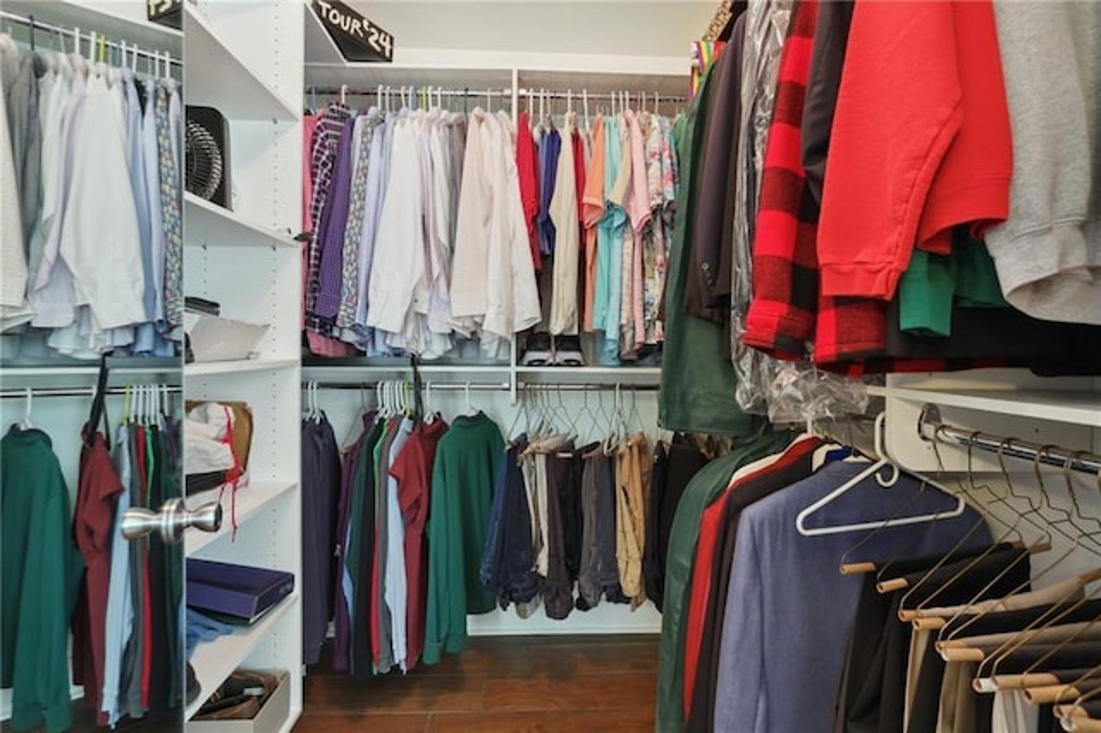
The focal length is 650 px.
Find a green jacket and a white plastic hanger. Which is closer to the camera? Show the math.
Green jacket: at (688, 332), depth ≈ 179.0 cm
White plastic hanger: at (881, 482), depth ≈ 149.6 cm
Compare the depths: 149.6 < 179.0
Answer: white plastic hanger
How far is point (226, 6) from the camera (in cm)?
221.1
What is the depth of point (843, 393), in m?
1.532
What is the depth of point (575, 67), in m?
2.657
